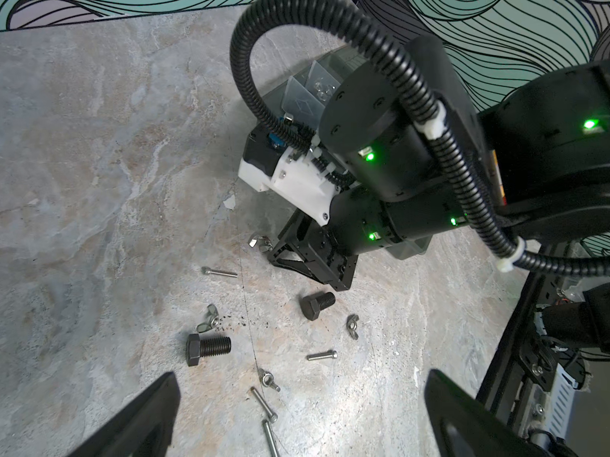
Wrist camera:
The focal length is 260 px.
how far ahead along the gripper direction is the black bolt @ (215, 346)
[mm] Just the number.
115
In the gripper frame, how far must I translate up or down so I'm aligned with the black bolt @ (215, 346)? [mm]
down 119
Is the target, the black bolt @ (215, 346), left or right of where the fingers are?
left
